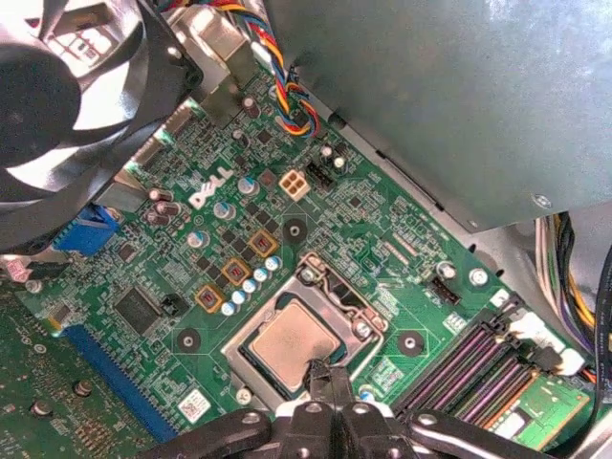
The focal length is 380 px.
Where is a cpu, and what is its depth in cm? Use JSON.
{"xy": [290, 344], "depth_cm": 17.8}
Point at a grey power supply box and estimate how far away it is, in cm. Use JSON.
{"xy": [429, 96], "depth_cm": 11.4}
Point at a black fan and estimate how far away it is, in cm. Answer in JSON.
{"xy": [57, 96], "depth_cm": 10.3}
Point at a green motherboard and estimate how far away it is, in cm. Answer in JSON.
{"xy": [382, 250], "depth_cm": 18.3}
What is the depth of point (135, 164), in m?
0.196
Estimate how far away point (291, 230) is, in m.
0.188
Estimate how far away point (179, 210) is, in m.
0.195
